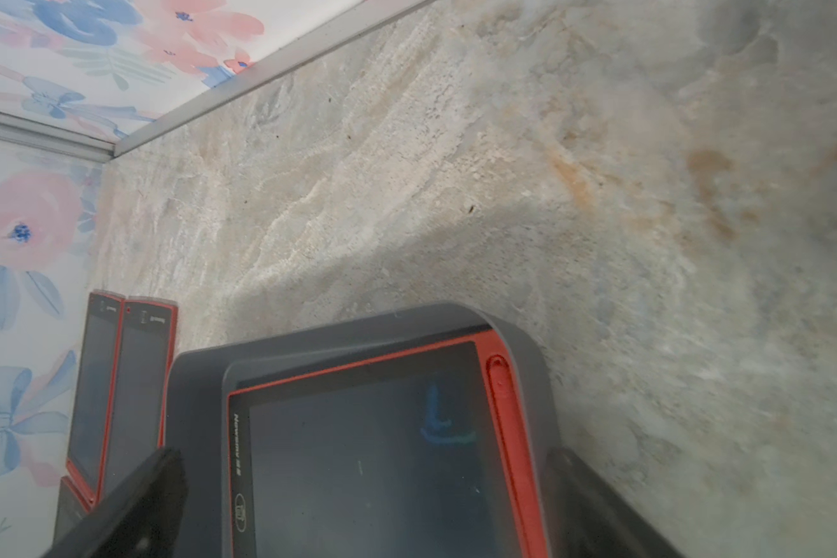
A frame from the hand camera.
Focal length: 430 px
- forward gap from the jaw tips along the gripper's pointing direction to the tablet at (383,493): 2.7 inches
- sideways and up-down gripper shift to the tablet at (383,493): 0.3 inches right, 4.4 inches down
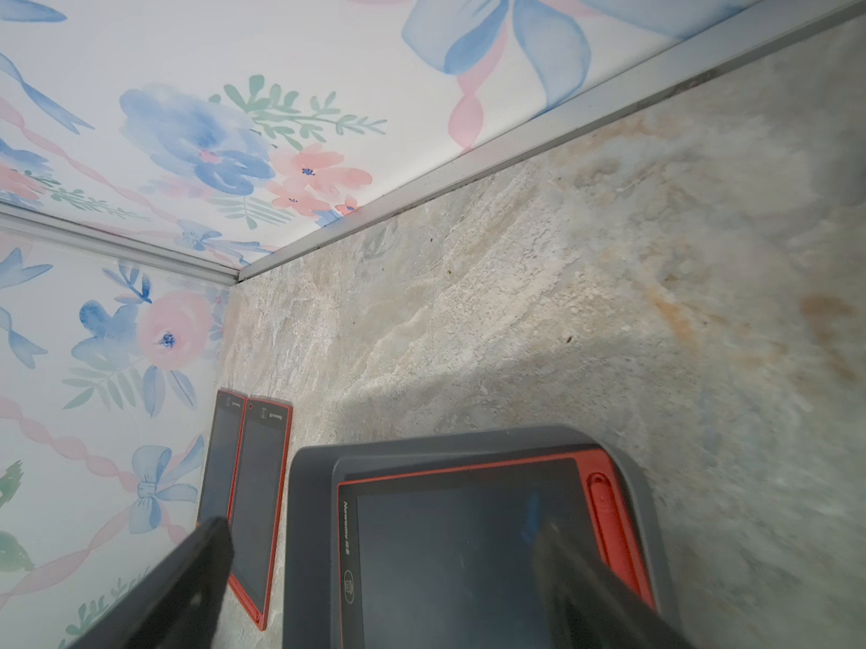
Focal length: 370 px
- forward gap from the jaw tips along the gripper's pointing direction to the tablet at (253,513): 10.2 inches
